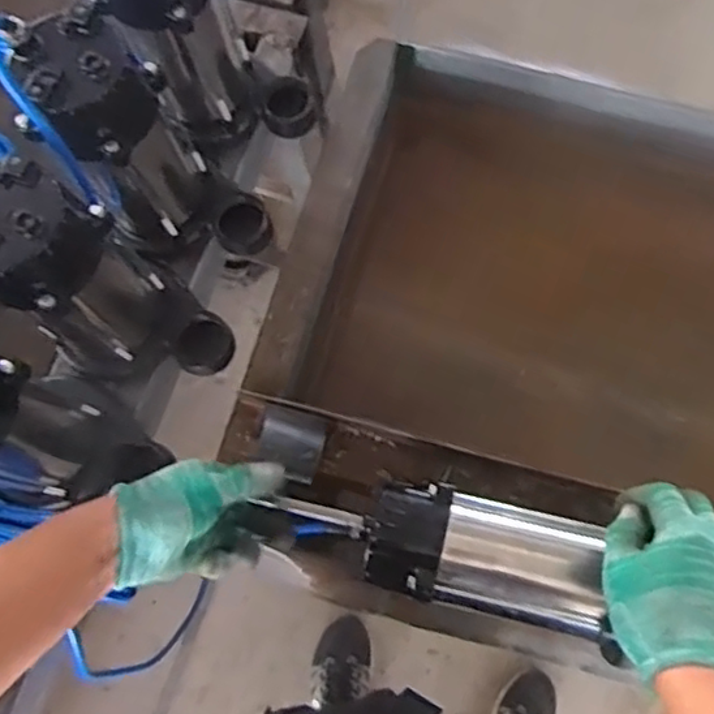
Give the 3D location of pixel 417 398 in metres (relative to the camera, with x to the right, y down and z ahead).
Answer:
(0.074, 0.048, 0.865)

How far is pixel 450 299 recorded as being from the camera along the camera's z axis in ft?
2.825

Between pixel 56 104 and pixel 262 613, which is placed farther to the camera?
pixel 262 613

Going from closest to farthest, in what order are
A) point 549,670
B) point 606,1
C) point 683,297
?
1. point 683,297
2. point 549,670
3. point 606,1

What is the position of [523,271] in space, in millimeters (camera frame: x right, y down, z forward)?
(191, -97, 832)

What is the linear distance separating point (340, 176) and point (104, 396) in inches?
12.40

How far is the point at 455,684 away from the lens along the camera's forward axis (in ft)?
4.248

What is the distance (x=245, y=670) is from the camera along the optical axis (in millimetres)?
1412

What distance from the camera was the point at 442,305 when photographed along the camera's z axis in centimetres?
86.3

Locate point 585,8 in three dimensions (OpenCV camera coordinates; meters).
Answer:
(0.526, -0.794, 1.657)

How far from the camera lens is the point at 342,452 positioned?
68.9 cm

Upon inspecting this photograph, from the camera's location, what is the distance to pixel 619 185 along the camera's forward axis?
78.3 centimetres

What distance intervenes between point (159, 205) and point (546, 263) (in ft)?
1.356

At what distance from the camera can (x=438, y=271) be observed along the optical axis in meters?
0.865

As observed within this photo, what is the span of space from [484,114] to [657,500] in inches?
19.67

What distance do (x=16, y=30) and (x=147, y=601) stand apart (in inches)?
43.58

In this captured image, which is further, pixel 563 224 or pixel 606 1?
pixel 606 1

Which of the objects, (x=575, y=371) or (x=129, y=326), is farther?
(x=575, y=371)

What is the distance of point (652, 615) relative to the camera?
0.444 m

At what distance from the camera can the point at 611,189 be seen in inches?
30.95

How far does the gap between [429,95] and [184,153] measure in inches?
11.52

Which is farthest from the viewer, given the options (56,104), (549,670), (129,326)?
(549,670)

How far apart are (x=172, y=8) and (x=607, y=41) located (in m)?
1.345
